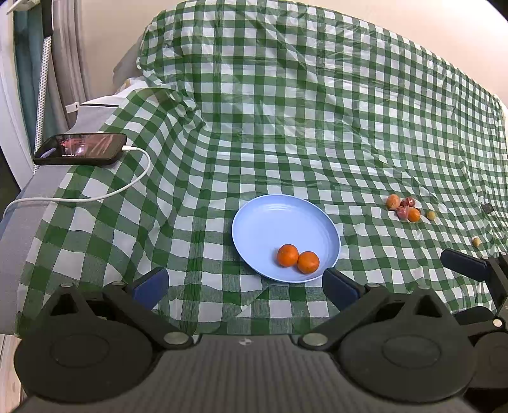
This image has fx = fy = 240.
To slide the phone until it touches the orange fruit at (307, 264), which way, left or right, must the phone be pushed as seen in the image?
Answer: Right.
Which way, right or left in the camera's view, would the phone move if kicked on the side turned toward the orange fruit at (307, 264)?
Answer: Left.
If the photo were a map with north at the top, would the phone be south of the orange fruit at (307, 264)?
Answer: No.
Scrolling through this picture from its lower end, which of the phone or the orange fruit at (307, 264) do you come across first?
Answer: The orange fruit.
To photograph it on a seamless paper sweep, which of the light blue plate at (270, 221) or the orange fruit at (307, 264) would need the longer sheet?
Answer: The light blue plate.
